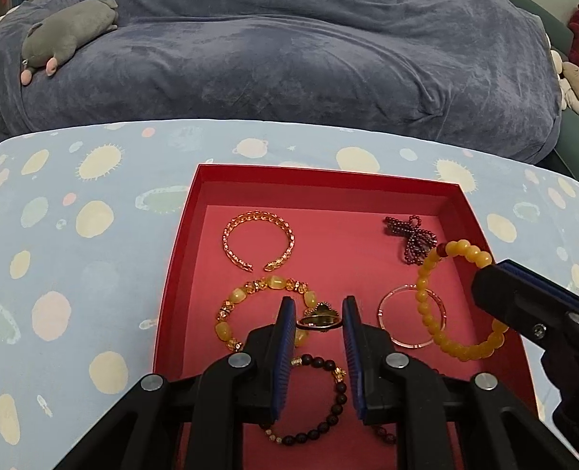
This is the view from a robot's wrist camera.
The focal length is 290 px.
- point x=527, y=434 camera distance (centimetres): 3.8
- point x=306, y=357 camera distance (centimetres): 18.7
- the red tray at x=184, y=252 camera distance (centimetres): 19.7
